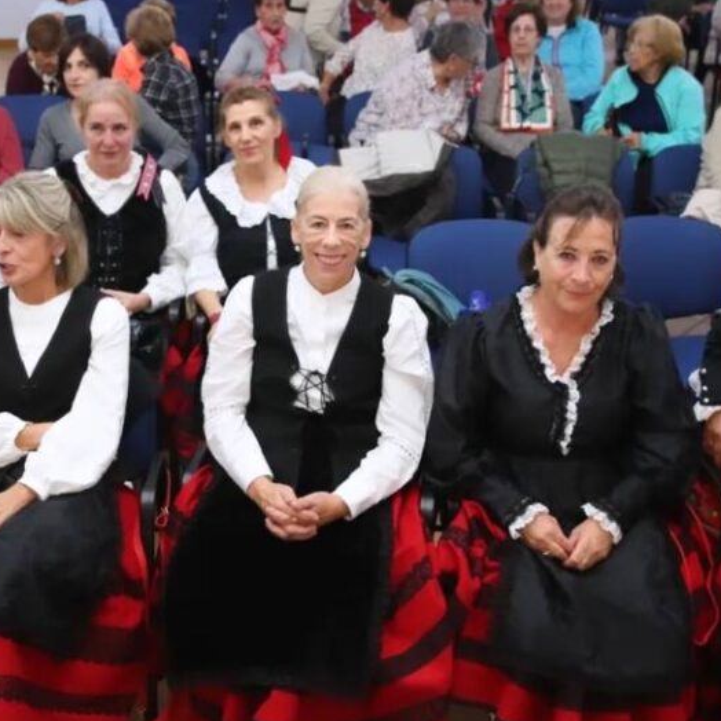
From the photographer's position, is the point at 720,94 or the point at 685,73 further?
the point at 720,94

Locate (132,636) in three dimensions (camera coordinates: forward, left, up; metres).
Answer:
(2.06, 0.46, -0.56)

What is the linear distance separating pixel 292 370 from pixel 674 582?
0.93 m

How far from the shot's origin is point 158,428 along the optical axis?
8.89 feet

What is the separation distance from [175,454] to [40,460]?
0.57m

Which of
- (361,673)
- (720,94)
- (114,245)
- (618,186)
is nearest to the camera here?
(361,673)

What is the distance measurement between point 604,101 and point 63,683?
3520 mm

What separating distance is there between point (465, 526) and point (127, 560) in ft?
2.34

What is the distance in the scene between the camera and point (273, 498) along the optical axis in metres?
2.08

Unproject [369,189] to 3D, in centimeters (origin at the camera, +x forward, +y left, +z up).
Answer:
(384, -4, 64)

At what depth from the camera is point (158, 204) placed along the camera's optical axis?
10.0 ft

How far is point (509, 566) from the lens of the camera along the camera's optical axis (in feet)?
6.65

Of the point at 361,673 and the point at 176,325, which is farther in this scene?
the point at 176,325

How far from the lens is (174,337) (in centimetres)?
306

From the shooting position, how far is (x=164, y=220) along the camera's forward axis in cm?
308

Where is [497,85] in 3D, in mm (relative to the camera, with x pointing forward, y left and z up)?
(4590, -613, 1222)

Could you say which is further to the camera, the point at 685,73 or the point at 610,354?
the point at 685,73

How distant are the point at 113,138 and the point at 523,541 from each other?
1681 mm

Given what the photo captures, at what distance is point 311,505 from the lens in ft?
6.75

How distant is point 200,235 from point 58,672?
1438 mm

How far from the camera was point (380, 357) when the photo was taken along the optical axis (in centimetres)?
225

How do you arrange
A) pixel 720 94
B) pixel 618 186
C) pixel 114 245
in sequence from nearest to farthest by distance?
pixel 114 245, pixel 618 186, pixel 720 94

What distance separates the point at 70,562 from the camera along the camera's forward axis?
199 cm
